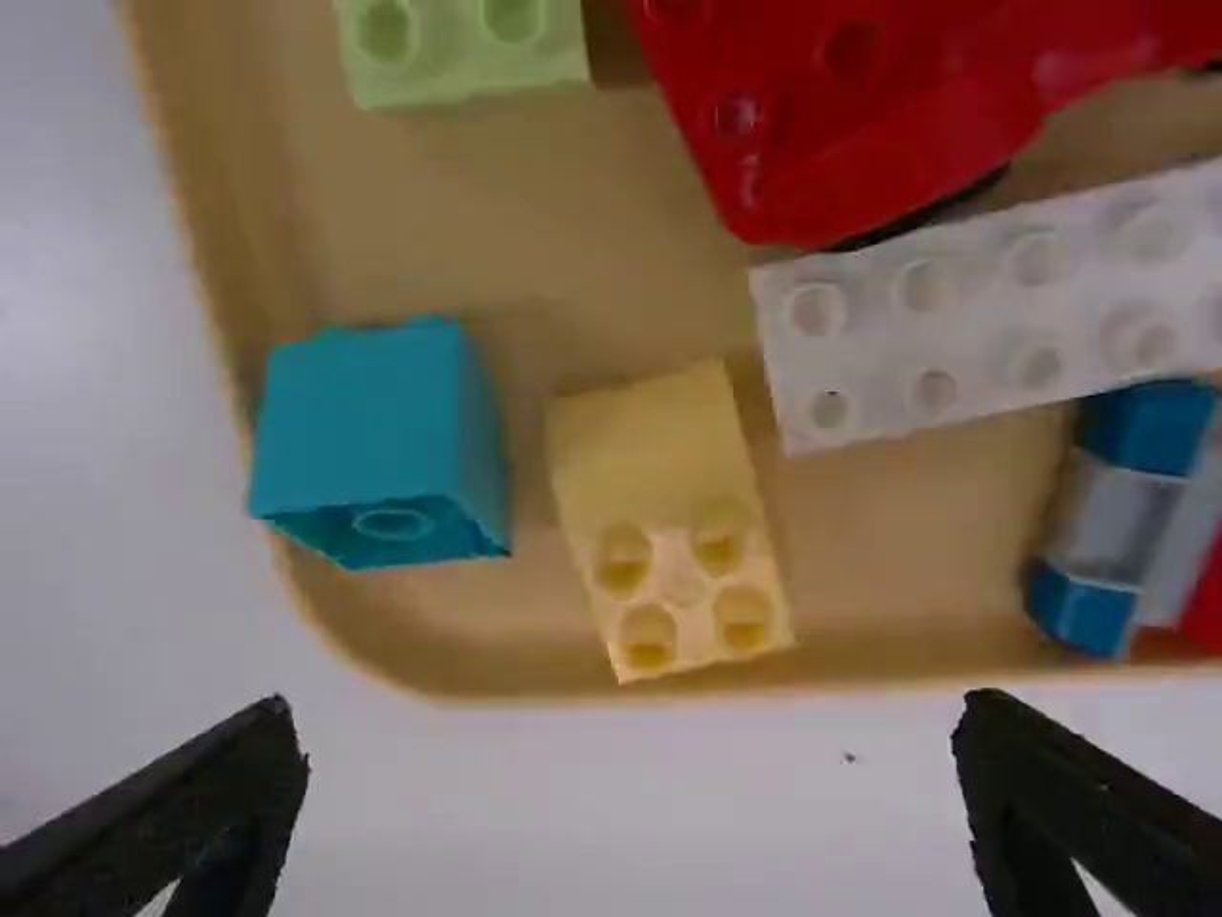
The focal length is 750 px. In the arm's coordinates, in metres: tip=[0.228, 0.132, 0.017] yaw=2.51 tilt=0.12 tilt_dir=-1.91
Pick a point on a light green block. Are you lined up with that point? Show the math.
Light green block: at (461, 39)
Going straight down, the gripper lands at: (637, 602)
Error right in the picture ≈ -0.022 m
Error up in the picture ≈ 0.084 m
Picture right, in the arm's axes = (cos(yaw), sin(yaw)) = (cos(2.51), sin(2.51)) = (-0.807, 0.590)
Picture up, in the arm's axes = (-sin(yaw), cos(yaw)) = (-0.590, -0.807)
Move = error right · picture right + error up · picture up = -0.022 · (-0.807, 0.590) + 0.084 · (-0.590, -0.807) = (-0.032, -0.081) m
Target = tip + move = (0.228, 0.132) + (-0.032, -0.081) = (0.196, 0.051) m
Distance to move = √((-0.032)² + (-0.081)²) = 0.087 m
Lined up (within 0.02 m)? 0.087 ≥ 0.02, so no
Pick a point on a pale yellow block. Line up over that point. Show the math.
Pale yellow block: at (678, 518)
Going straight down, the gripper lands at: (637, 602)
Error right in the picture ≈ 0.007 m
Error up in the picture ≈ 0.016 m
Picture right, in the arm's axes = (cos(yaw), sin(yaw)) = (cos(2.51), sin(2.51)) = (-0.807, 0.590)
Picture up, in the arm's axes = (-sin(yaw), cos(yaw)) = (-0.590, -0.807)
Move = error right · picture right + error up · picture up = 0.007 · (-0.807, 0.590) + 0.016 · (-0.590, -0.807) = (-0.015, -0.009) m
Target = tip + move = (0.228, 0.132) + (-0.015, -0.009) = (0.213, 0.123) m
Distance to move = √((-0.015)² + (-0.009)²) = 0.017 m
Lined up already (within 0.02 m)? 0.017 < 0.02, so yes
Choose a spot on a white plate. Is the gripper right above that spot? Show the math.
White plate: at (984, 308)
Going straight down, the gripper lands at: (637, 602)
Error right in the picture ≈ 0.051 m
Error up in the picture ≈ 0.049 m
Picture right, in the arm's axes = (cos(yaw), sin(yaw)) = (cos(2.51), sin(2.51)) = (-0.807, 0.590)
Picture up, in the arm's axes = (-sin(yaw), cos(yaw)) = (-0.590, -0.807)
Move = error right · picture right + error up · picture up = 0.051 · (-0.807, 0.590) + 0.049 · (-0.590, -0.807) = (-0.070, -0.009) m
Target = tip + move = (0.228, 0.132) + (-0.070, -0.009) = (0.158, 0.123) m
Distance to move = √((-0.070)² + (-0.009)²) = 0.071 m
Lined up (within 0.02 m)? 0.071 ≥ 0.02, so no
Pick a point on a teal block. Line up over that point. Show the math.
Teal block: at (373, 426)
Going straight down, the gripper lands at: (637, 602)
Error right in the picture ≈ -0.040 m
Error up in the picture ≈ 0.031 m
Picture right, in the arm's axes = (cos(yaw), sin(yaw)) = (cos(2.51), sin(2.51)) = (-0.807, 0.590)
Picture up, in the arm's axes = (-sin(yaw), cos(yaw)) = (-0.590, -0.807)
Move = error right · picture right + error up · picture up = -0.040 · (-0.807, 0.590) + 0.031 · (-0.590, -0.807) = (0.014, -0.049) m
Target = tip + move = (0.228, 0.132) + (0.014, -0.049) = (0.242, 0.083) m
Distance to move = √(0.014² + (-0.049)²) = 0.051 m
Lined up already (within 0.02 m)? 0.051 ≥ 0.02, so no
